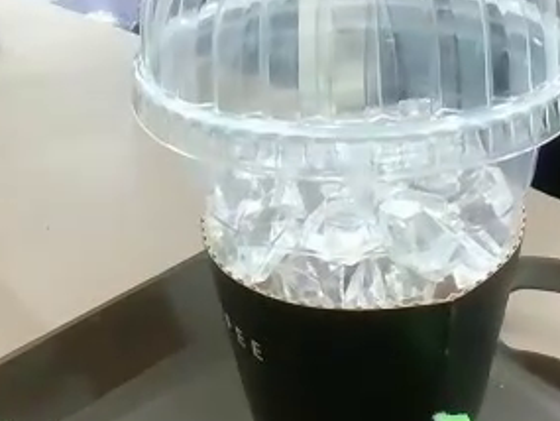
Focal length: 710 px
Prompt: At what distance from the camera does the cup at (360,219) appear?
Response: about 12.8 cm

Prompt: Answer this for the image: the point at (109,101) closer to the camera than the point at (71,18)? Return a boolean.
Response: true

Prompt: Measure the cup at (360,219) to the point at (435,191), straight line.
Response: about 1.4 cm

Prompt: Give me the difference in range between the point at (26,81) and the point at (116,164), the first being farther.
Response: about 14.7 cm

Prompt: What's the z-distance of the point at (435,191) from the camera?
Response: about 12.5 cm

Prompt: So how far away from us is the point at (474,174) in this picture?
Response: about 12.2 cm

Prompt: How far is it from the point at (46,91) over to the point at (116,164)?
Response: about 16.4 cm

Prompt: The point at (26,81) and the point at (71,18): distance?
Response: about 17.4 cm

